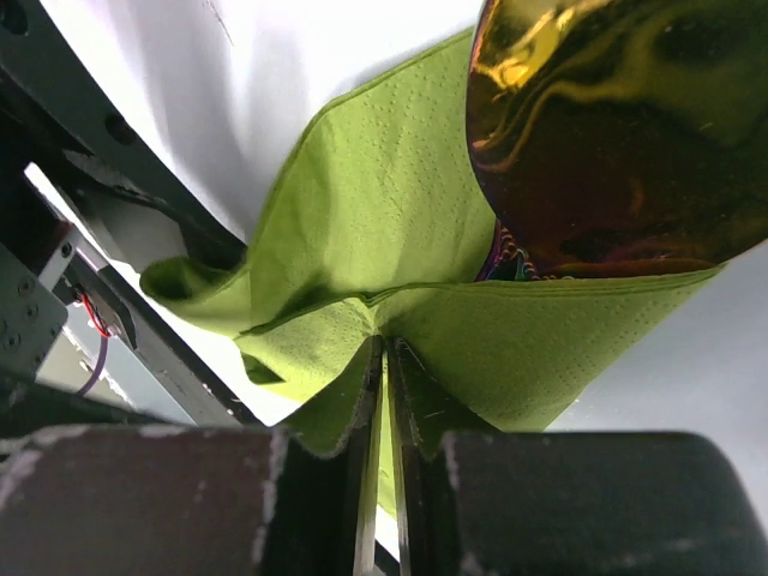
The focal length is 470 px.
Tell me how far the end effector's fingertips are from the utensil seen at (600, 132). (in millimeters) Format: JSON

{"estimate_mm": 96}

